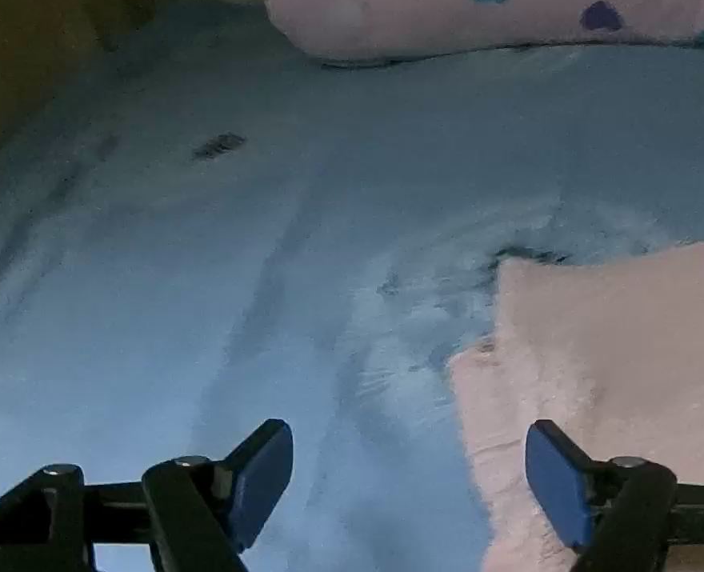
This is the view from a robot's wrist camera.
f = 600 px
pixel (238, 291) vs pixel (213, 174) nearer: pixel (238, 291)
pixel (197, 1) camera distance: 49 in
pixel (93, 335) distance from viewpoint: 14 in
pixel (382, 218)–pixel (230, 300) distance: 4 in
pixel (230, 300) distance from viewpoint: 14 in
